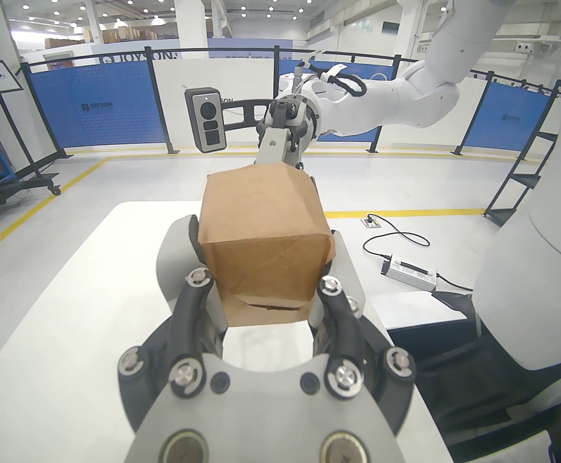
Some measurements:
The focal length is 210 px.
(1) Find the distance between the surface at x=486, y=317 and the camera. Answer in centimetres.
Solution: Close to 32.4 cm.
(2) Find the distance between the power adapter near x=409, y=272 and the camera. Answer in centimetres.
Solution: Close to 114.1 cm.
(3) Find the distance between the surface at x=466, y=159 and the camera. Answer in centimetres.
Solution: Close to 282.7 cm.
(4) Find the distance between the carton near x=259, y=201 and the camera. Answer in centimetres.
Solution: Close to 11.5 cm.
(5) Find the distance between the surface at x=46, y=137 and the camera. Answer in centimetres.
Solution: Close to 249.2 cm.
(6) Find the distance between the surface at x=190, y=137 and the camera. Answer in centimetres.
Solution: Close to 279.9 cm.
